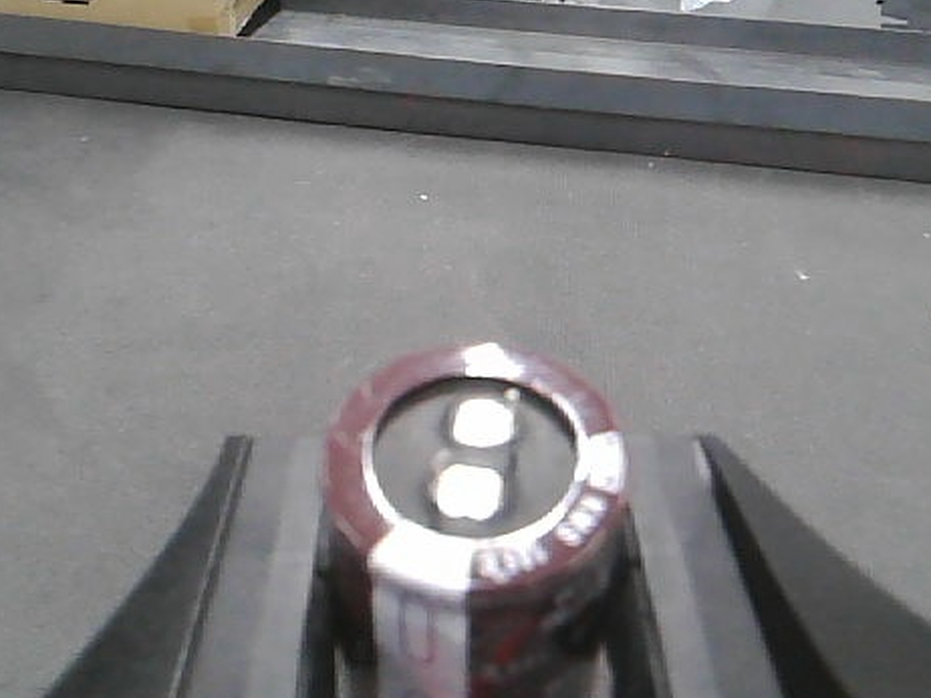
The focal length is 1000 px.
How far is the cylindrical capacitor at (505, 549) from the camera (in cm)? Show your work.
Physical size ~ 2.6 cm
Edges: (333, 549), (619, 549)
Size in the image = 619 - 333 = 286 px
Distance from the camera = focal length * physical size / size in the image = 1000 * 2.6 / 286 = 9.1 cm
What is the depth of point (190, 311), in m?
0.68
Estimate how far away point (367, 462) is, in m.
0.10
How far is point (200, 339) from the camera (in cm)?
65.6
